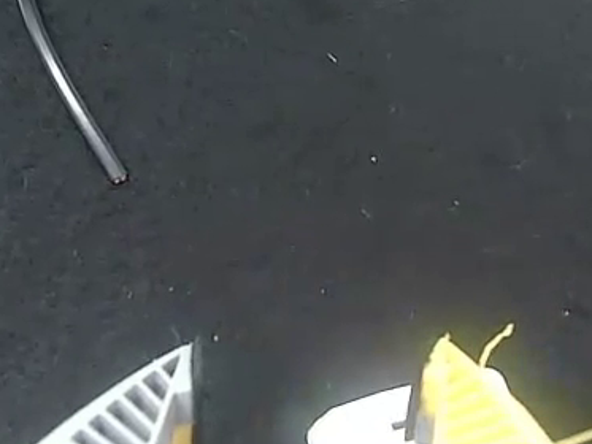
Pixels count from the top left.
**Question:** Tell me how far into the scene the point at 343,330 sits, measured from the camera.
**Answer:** 19.5 cm

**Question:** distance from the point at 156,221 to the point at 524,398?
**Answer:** 11.2 cm

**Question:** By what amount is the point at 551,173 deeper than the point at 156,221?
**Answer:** 4.1 cm

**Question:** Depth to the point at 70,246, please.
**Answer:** 19.0 cm

